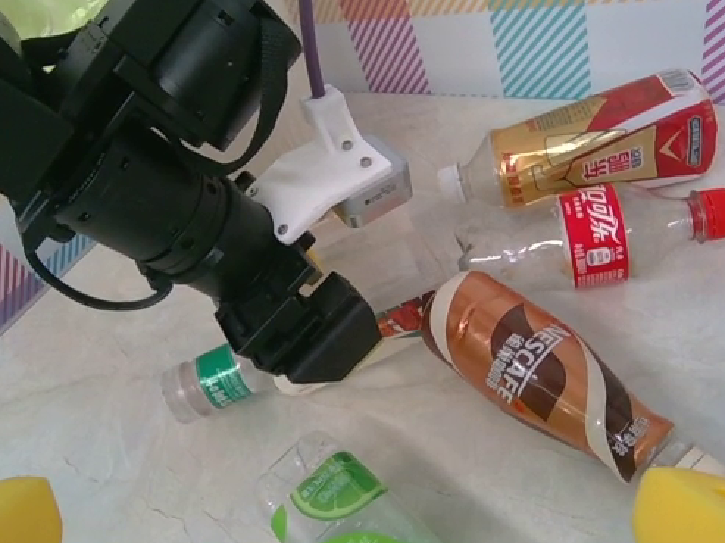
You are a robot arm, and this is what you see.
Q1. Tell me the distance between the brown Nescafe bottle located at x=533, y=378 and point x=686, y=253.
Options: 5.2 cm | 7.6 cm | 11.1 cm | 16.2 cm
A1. 16.2 cm

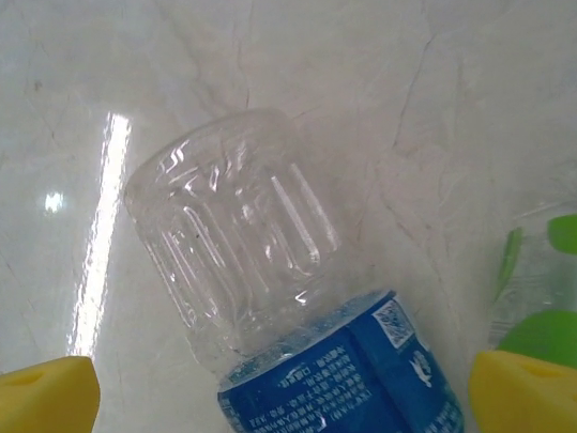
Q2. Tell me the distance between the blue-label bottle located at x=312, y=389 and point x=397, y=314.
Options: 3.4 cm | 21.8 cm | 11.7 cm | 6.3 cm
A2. 3.4 cm

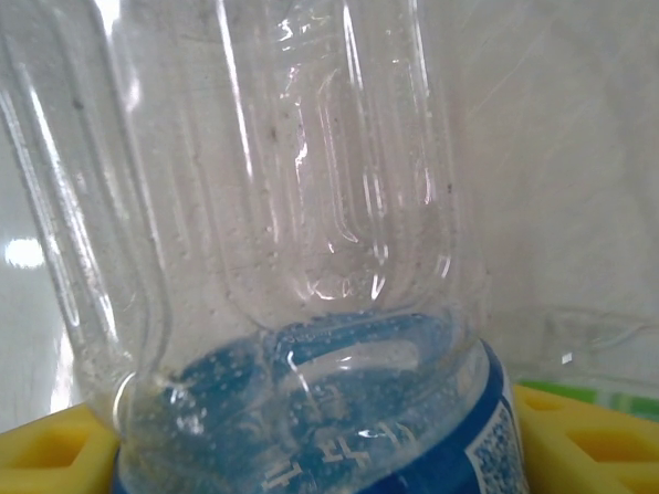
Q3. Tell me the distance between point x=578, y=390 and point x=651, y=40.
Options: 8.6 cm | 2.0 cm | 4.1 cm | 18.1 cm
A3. 18.1 cm

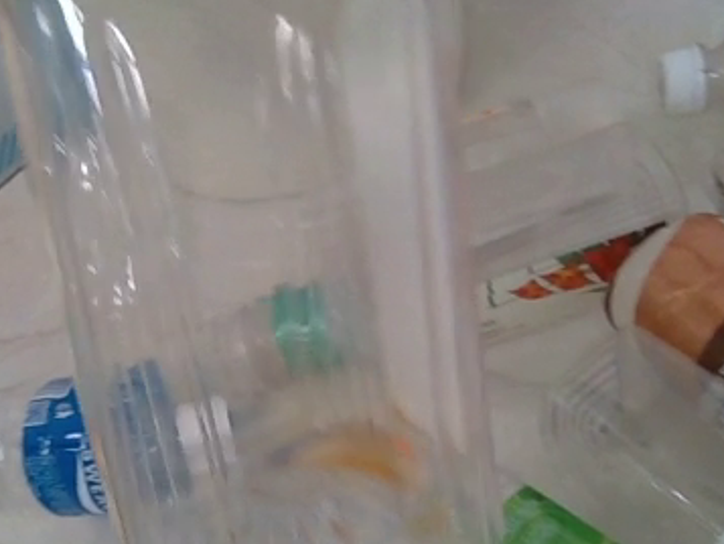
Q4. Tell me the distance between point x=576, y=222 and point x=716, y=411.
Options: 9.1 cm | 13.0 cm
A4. 9.1 cm

